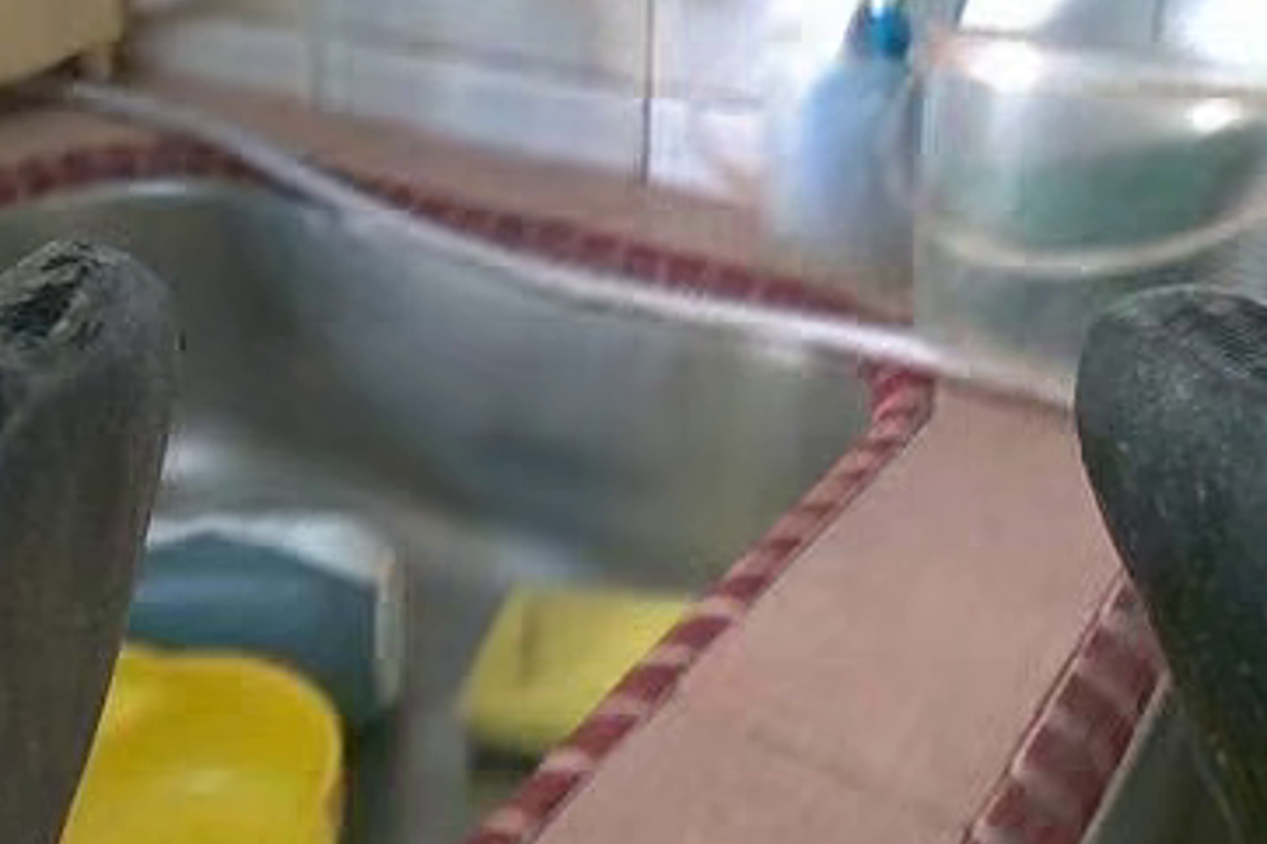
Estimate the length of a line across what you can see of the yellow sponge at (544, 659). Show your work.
True size ≈ 7.3 cm
Opposite edges: (472, 735), (608, 594)
Size in pixels = √((608 − 472)² + (735 − 594)²) = 196 px
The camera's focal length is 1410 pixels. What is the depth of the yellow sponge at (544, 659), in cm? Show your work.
Distance from the camera = focal length × true size ÷ size in pixels = 1410 × 7.3 ÷ 196 = 52.5 cm
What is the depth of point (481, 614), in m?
0.545
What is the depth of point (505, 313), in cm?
53.1
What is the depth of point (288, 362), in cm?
61.4
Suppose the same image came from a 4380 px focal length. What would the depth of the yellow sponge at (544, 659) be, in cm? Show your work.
Distance from the camera = focal length × true size ÷ size in pixels = 4380 × 7.3 ÷ 196 = 163.1 cm
